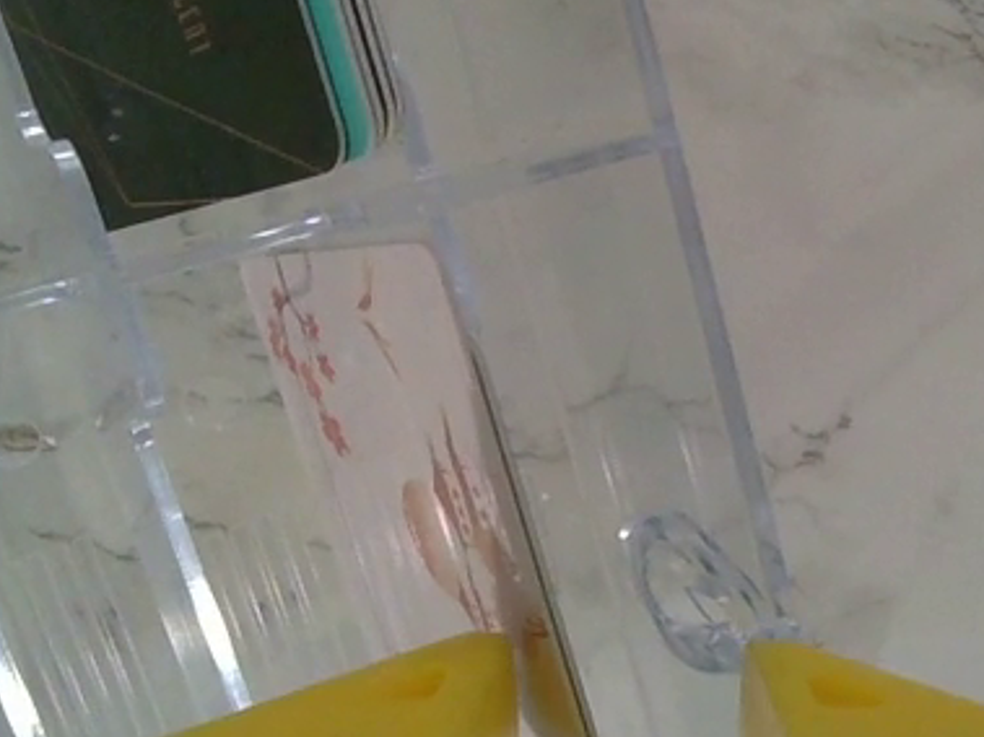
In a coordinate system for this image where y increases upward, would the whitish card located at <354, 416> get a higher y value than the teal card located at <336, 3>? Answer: No
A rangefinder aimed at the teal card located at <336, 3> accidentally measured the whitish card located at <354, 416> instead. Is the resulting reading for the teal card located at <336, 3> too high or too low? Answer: Too high
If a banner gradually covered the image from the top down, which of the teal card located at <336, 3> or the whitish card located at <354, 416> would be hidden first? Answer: The teal card
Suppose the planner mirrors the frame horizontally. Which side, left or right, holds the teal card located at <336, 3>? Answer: Right
